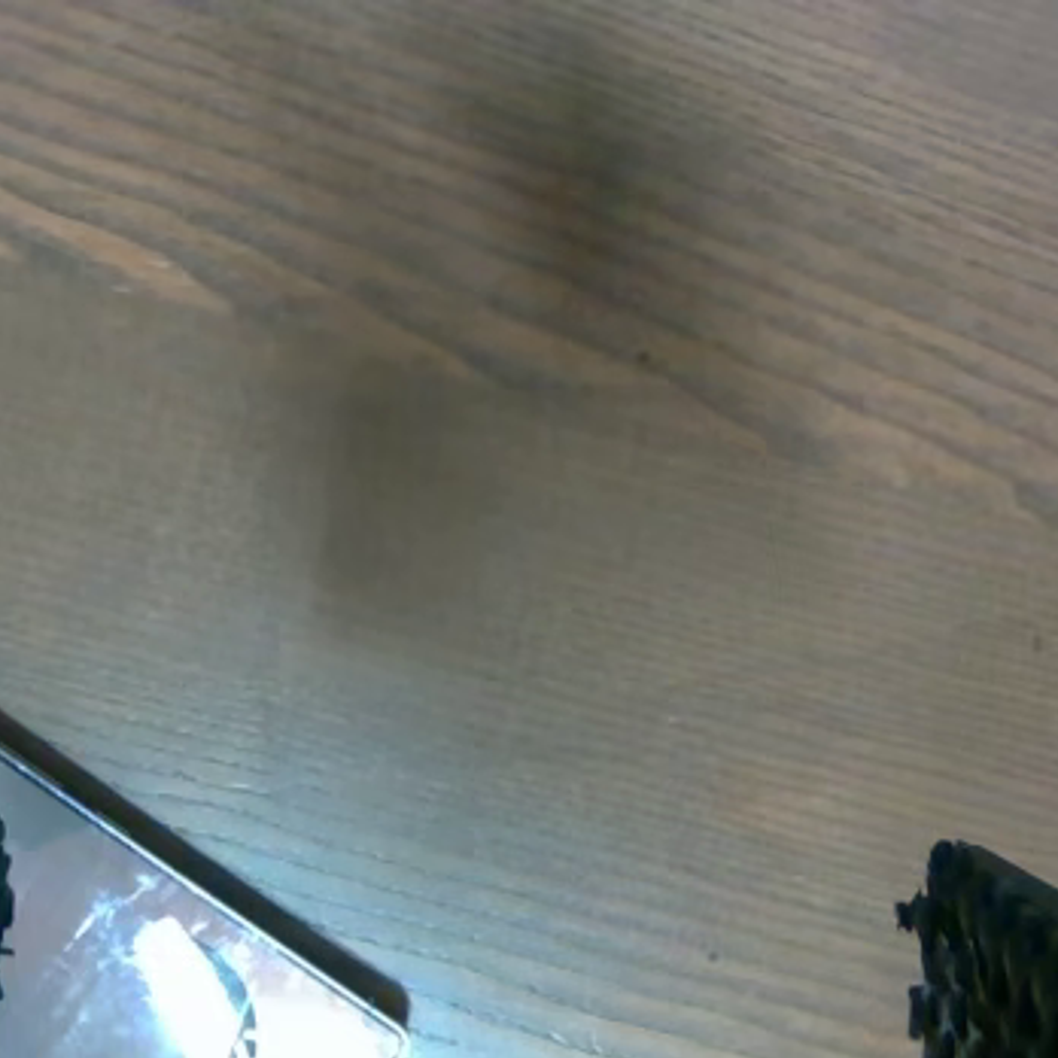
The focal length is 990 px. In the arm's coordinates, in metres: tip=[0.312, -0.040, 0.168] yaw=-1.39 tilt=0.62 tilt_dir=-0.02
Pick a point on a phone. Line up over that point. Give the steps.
Phone: at (165, 1001)
Spot straight below the gripper: (387, 766)
Error right in the image: about -0.054 m
Error up in the image: about -0.058 m
Image right, in the arm's axes = (cos(yaw), sin(yaw)) = (cos(-1.39), sin(-1.39)) = (0.180, -0.984)
Image up, in the arm's axes = (-sin(yaw), cos(yaw)) = (0.984, 0.180)
Move = error right * image right + error up * image up = -0.054 * (0.180, -0.984) + (-0.058) * (0.984, 0.180) = (-0.067, 0.043) m
Target = tip + move = (0.312, -0.040) + (-0.067, 0.043) = (0.245, 0.003) m
Distance to move = sqrt((-0.067)^2 + 0.043^2) = 0.080 m
Lined up before the move (within 0.02 m)? 0.080 >= 0.02, so no
